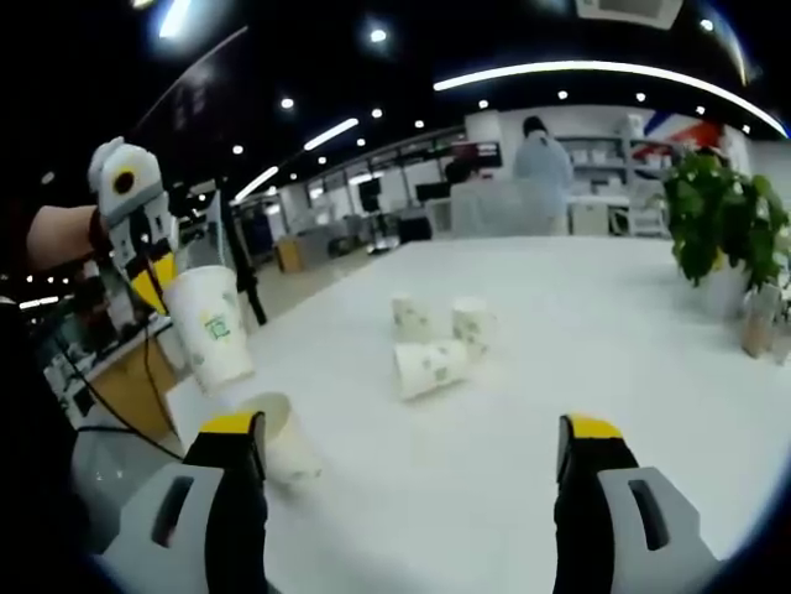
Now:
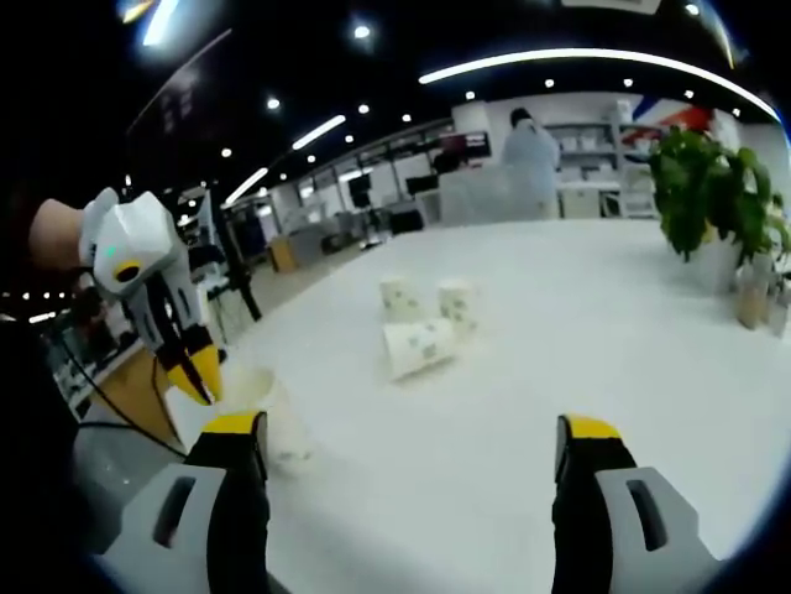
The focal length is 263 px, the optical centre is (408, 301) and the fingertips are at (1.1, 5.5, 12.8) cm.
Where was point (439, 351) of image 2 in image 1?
[451, 374]
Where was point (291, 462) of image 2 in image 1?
[301, 480]
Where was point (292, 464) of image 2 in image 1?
[302, 483]
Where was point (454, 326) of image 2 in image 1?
[466, 348]
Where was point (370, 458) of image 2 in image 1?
[379, 478]
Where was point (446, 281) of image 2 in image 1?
[459, 301]
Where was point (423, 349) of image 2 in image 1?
[435, 371]
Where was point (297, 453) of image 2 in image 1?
[307, 472]
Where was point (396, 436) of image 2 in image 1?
[405, 457]
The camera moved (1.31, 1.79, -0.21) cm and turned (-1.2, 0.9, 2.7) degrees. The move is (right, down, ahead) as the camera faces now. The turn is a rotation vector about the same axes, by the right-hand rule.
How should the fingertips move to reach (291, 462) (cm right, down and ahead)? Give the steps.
Same point in image 1: (301, 480)
Lens distortion: too large to triangulate
Estimated depth ≈ 19.4 cm
Right of the camera ≈ -11.0 cm
Down from the camera ≈ 15.1 cm
From the fingertips = (right, down, depth) - fingertips = (-11.0, 15.1, 19.4) - (1.1, 5.5, 12.8) = (-12.1, 9.6, 6.6) cm
Between the fingers? no
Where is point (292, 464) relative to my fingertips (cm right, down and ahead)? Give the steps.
Same point in image 1: (302, 483)
Lens distortion: too large to triangulate
Estimated depth ≈ 19.6 cm
Right of the camera ≈ -11.0 cm
Down from the camera ≈ 15.5 cm
From the fingertips = (right, down, depth) - fingertips = (-11.0, 15.5, 19.6) - (1.1, 5.5, 12.8) = (-12.1, 10.0, 6.8) cm
Between the fingers? no
